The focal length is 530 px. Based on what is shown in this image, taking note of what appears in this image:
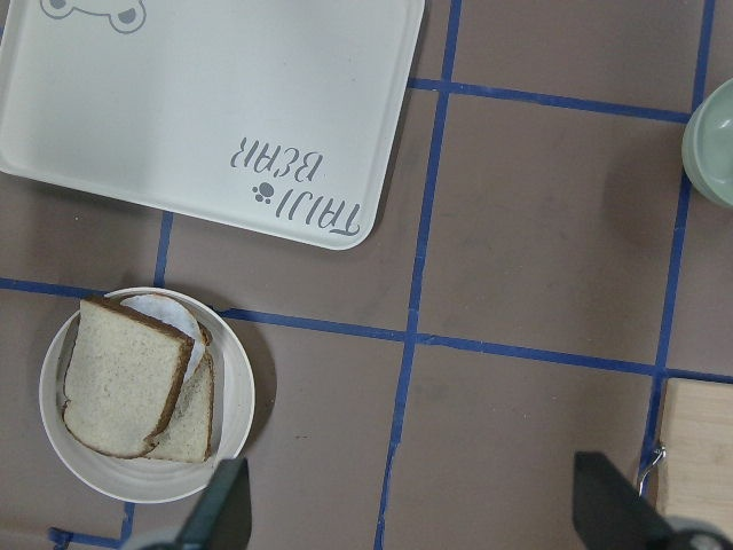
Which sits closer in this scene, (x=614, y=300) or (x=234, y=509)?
(x=234, y=509)

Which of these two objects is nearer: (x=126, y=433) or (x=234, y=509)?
(x=234, y=509)

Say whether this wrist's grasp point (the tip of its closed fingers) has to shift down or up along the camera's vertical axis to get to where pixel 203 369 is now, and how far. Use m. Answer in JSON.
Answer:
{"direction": "down", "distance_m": 0.031}

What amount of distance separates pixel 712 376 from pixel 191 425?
0.49 meters

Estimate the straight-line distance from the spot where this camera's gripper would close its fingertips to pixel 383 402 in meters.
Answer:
0.35

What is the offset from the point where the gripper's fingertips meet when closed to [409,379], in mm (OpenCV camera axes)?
(24, 44, 347)

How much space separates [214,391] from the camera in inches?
19.90

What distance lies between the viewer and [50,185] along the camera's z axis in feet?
1.67

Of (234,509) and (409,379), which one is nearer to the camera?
(234,509)

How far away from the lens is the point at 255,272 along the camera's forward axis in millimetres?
508

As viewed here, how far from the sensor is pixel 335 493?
1.674ft

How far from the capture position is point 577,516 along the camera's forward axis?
14.3 centimetres

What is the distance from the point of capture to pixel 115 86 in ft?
1.66

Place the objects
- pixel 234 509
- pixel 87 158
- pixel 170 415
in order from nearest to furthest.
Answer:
pixel 234 509
pixel 170 415
pixel 87 158

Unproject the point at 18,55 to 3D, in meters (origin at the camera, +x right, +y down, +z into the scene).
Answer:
(-0.341, -0.208, 0.505)

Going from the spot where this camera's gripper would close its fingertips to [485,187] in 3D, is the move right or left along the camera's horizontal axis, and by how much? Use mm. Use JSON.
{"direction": "right", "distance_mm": 95}

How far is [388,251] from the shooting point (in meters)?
0.51

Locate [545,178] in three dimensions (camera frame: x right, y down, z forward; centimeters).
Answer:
(16.3, -8.8, 50.0)

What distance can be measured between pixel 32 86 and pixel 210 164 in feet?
0.62

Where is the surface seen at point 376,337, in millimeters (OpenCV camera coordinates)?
(3, 63, 507)

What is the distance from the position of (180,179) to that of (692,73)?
494 mm

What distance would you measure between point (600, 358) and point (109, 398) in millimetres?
455

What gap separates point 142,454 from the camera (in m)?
0.48

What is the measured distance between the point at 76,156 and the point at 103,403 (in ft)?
0.77

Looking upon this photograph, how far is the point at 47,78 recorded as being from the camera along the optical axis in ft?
1.66

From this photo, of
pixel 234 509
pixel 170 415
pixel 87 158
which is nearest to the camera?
pixel 234 509

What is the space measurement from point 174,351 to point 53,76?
0.966 ft
